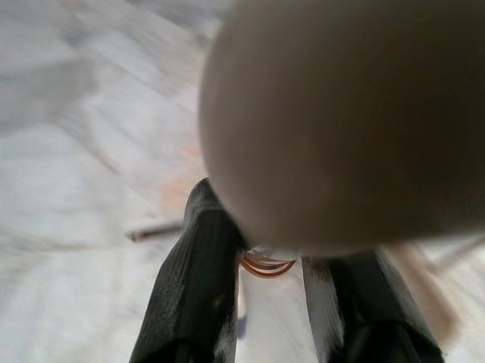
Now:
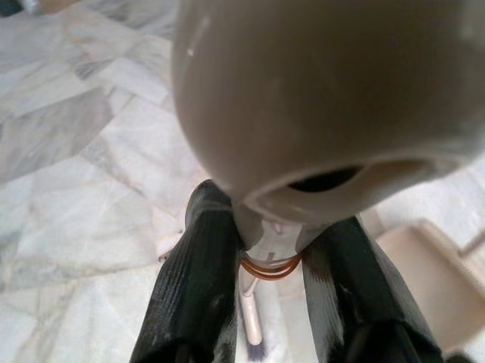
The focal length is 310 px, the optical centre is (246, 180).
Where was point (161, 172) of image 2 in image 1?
[139, 152]
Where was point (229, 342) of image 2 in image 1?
on the gripper
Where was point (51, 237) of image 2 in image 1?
[11, 205]
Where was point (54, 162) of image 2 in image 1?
[28, 128]
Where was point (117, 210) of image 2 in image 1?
[88, 186]
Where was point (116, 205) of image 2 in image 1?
[87, 180]
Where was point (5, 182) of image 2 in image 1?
out of view
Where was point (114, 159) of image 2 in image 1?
[93, 132]
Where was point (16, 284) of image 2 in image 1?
out of view
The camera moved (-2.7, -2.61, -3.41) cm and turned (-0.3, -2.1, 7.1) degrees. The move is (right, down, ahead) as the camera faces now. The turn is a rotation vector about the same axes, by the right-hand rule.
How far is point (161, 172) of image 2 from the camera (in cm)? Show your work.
In image 1: (139, 152)
Lens distortion: small
Corrected for the turn = (139, 152) rotated by (0.3, 2.1, -7.1) degrees = (149, 163)
Shift in x = 149 − 161 = -12 px
Pixels from centre = 149 − 246 = -97 px
Depth = (focal length × move right − pixels from centre × move ahead) ÷ shift = (310 × (-2.7) − (-97) × (-3.41)) ÷ (-12) = (-837 − 330.77) ÷ (-12) = -1167.77 ÷ (-12) = 97.3 cm
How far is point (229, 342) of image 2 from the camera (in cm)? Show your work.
In image 1: it moves with the camera, so can't triangulate
Estimated depth ≈ 7.1 cm
